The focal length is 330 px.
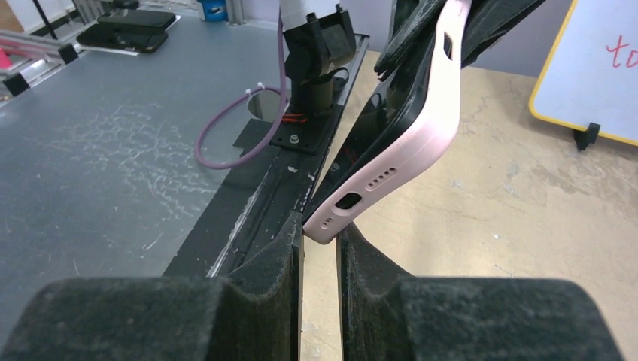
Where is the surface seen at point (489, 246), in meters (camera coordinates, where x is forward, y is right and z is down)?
(0.373, 0.188, 0.069)

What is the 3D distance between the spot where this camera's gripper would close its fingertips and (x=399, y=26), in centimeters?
9.9

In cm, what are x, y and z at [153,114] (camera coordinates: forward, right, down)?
(49.8, -26.4, -10.9)

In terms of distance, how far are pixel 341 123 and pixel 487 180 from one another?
0.743 ft

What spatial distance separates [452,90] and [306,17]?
0.356 metres

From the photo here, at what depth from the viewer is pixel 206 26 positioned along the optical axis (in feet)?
2.292

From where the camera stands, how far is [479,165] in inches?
18.11

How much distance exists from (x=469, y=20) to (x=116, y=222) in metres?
0.391

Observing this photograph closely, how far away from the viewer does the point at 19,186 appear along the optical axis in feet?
1.299

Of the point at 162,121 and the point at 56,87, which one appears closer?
the point at 162,121

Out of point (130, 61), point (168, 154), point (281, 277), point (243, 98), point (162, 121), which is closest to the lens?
point (281, 277)

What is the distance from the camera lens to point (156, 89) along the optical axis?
1.781ft

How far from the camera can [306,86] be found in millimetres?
457

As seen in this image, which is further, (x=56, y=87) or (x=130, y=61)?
(x=130, y=61)

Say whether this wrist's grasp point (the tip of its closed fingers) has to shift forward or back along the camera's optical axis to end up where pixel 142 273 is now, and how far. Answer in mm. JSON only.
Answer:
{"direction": "forward", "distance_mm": 178}

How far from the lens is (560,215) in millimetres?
405

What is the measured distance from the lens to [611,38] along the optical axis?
18.06 inches

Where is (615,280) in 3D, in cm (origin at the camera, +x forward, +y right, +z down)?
(34.9, 31.4, 10.2)

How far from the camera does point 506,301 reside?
33 millimetres

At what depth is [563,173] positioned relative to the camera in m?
0.455

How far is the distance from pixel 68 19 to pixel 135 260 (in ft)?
7.301

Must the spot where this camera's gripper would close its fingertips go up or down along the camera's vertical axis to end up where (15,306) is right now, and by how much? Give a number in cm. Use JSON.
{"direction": "down", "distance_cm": 9.7}

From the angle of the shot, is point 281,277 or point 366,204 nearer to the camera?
point 281,277

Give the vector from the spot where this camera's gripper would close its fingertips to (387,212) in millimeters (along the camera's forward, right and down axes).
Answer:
(251, 77, 17)

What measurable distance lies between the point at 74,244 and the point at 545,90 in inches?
25.81

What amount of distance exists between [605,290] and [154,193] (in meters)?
0.517

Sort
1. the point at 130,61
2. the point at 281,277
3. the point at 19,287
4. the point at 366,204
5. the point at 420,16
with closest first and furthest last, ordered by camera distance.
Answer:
the point at 281,277, the point at 366,204, the point at 420,16, the point at 19,287, the point at 130,61
